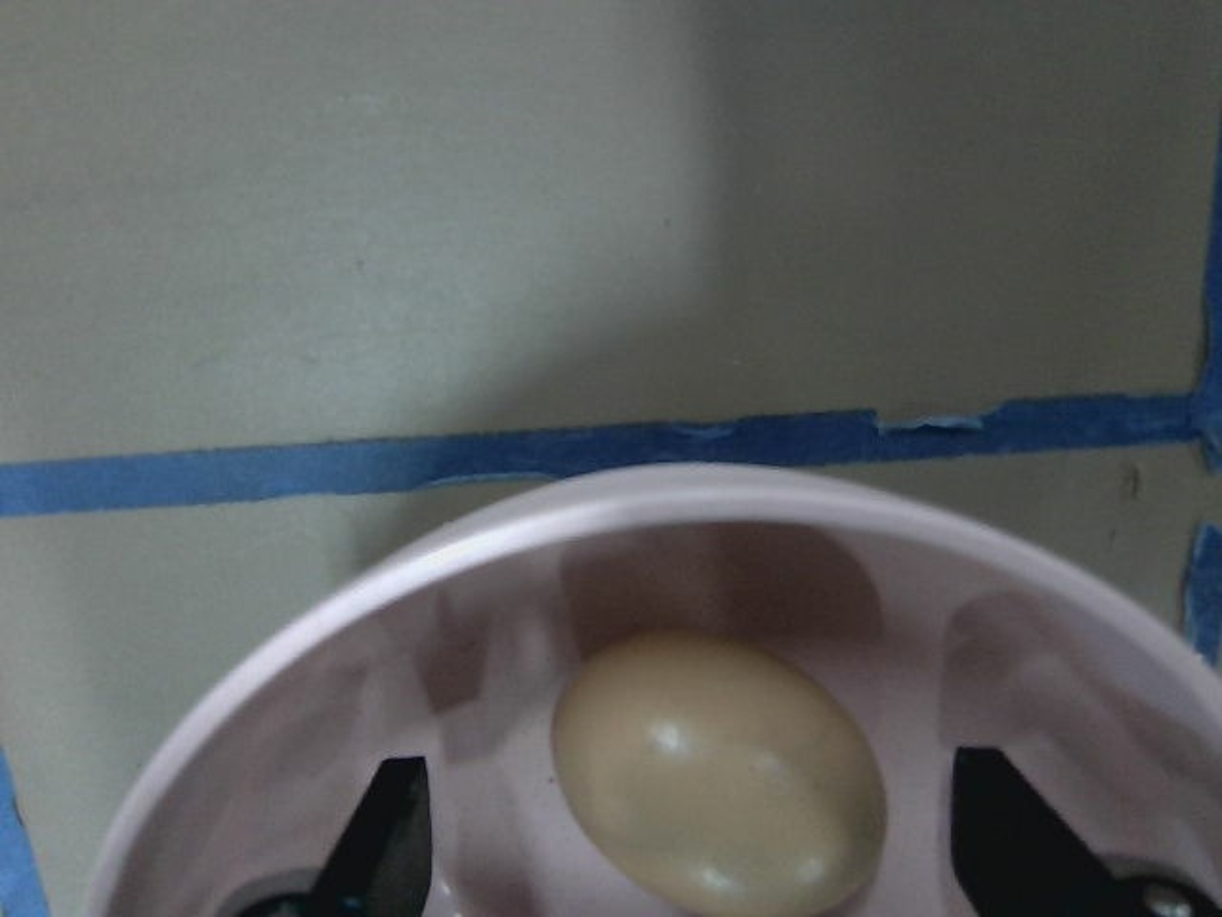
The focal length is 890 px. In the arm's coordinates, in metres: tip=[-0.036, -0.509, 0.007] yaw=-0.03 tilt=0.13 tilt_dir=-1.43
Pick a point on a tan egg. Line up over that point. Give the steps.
Tan egg: at (724, 774)
Spot straight below the gripper: (684, 779)
Offset right in the picture ~ 0.004 m
Offset up in the picture ~ 0.015 m
Picture right, in the arm's axes = (cos(yaw), sin(yaw)) = (cos(-0.03), sin(-0.03)) = (1.000, -0.030)
Picture up, in the arm's axes = (-sin(yaw), cos(yaw)) = (0.030, 1.000)
Move = offset right * picture right + offset up * picture up = 0.004 * (1.000, -0.030) + 0.015 * (0.030, 1.000) = (0.004, 0.015) m
Goal = tip + move = (-0.036, -0.509) + (0.004, 0.015) = (-0.032, -0.494) m
Distance to move = sqrt(0.004**2 + 0.015**2) = 0.016 m
Lined up before the move (within 0.02 m)? 0.016 < 0.02, so yes
